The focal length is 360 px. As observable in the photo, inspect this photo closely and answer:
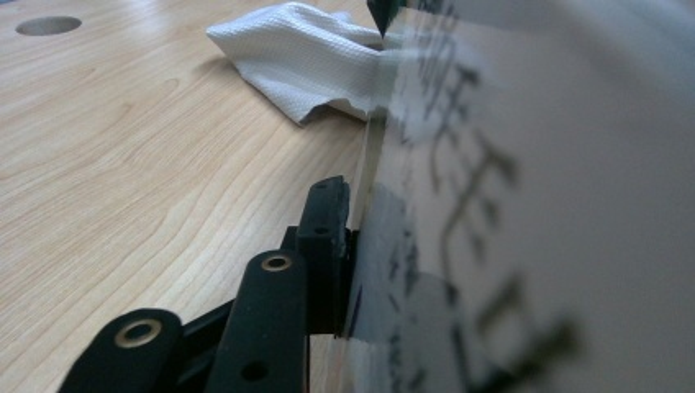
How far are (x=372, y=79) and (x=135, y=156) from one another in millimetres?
154

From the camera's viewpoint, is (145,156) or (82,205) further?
(145,156)

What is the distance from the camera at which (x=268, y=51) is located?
0.820 ft

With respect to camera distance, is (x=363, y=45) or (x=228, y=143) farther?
(x=363, y=45)

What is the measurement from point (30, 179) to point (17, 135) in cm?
4.8

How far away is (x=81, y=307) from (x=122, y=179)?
7.4 centimetres

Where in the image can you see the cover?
(531,205)

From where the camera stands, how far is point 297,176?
0.195 metres

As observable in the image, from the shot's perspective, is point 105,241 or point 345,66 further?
point 345,66

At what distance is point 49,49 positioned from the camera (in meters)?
0.288

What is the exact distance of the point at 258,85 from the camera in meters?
0.250

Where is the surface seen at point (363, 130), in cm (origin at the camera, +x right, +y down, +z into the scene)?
(1.0, -4.3, 23.0)

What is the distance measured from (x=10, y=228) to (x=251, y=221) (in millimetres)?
106

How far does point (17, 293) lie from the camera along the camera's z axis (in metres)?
0.137

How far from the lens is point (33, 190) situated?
17.6 cm

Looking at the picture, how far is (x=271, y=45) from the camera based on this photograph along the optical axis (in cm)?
24.6

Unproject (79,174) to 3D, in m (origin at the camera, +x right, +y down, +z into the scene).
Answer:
(-0.141, -0.012, 0.186)

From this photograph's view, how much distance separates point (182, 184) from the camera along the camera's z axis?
18.6cm
